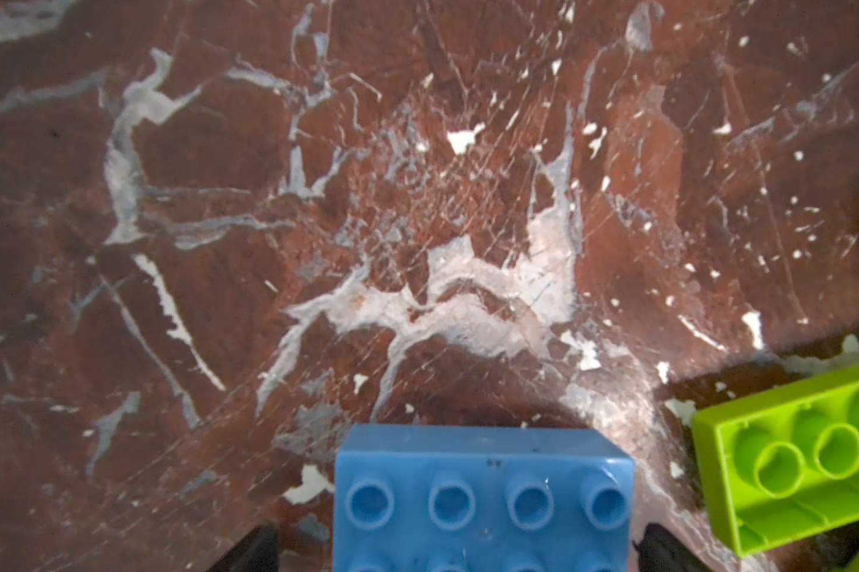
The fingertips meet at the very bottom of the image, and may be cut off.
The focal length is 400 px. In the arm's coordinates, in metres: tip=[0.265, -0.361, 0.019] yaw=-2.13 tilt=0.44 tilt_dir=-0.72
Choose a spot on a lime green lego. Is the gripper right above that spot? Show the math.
Lime green lego: at (847, 444)
Going straight down, the gripper lands at: (454, 553)
Gap right in the picture ≈ 0.100 m
Gap up in the picture ≈ 0.021 m
Picture right, in the arm's axes = (cos(yaw), sin(yaw)) = (cos(-2.13), sin(-2.13)) = (-0.531, -0.848)
Picture up, in the arm's axes = (-sin(yaw), cos(yaw)) = (0.848, -0.531)
Move = gap right * picture right + gap up * picture up = 0.100 * (-0.531, -0.848) + 0.021 * (0.848, -0.531) = (-0.035, -0.096) m
New position = tip + move = (0.265, -0.361) + (-0.035, -0.096) = (0.230, -0.457) m
Distance to move = sqrt((-0.035)^2 + (-0.096)^2) = 0.102 m
Lined up (within 0.02 m)? 0.102 >= 0.02, so no
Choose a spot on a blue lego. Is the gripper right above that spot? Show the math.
Blue lego: at (481, 518)
Going straight down, the gripper lands at: (454, 553)
Gap right in the picture ≈ 0.005 m
Gap up in the picture ≈ 0.013 m
Picture right, in the arm's axes = (cos(yaw), sin(yaw)) = (cos(-2.13), sin(-2.13)) = (-0.531, -0.848)
Picture up, in the arm's axes = (-sin(yaw), cos(yaw)) = (0.848, -0.531)
Move = gap right * picture right + gap up * picture up = 0.005 * (-0.531, -0.848) + 0.013 * (0.848, -0.531) = (0.008, -0.011) m
New position = tip + move = (0.265, -0.361) + (0.008, -0.011) = (0.273, -0.372) m
Distance to move = sqrt(0.008^2 + (-0.011)^2) = 0.014 m
Lined up (within 0.02 m)? 0.014 < 0.02, so yes
